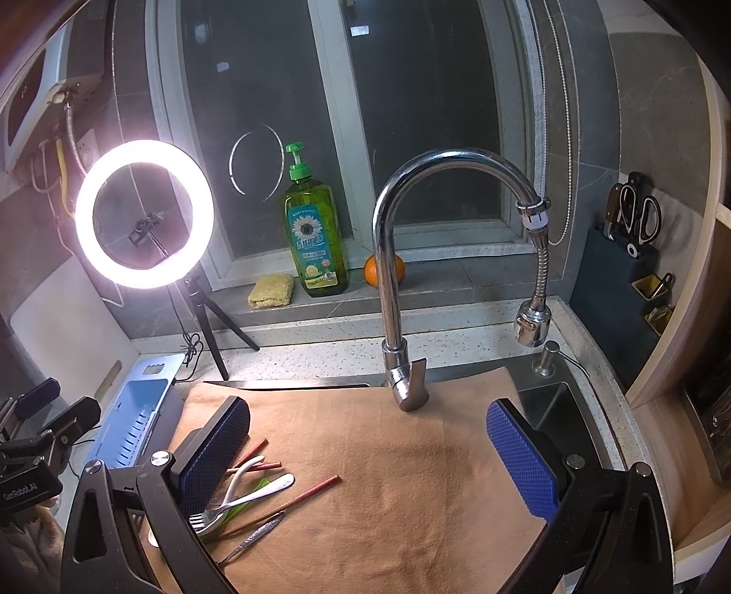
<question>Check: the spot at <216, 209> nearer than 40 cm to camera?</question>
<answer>no</answer>
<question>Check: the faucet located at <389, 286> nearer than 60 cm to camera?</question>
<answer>yes</answer>
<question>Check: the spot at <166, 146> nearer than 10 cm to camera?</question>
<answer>no</answer>
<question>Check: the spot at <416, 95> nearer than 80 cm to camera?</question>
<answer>yes</answer>
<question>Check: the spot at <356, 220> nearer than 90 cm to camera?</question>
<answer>yes</answer>
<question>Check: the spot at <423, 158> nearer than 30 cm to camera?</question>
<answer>yes</answer>
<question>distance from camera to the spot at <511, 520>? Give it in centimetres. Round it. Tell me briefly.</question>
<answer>Roughly 21 cm from the viewpoint.</answer>
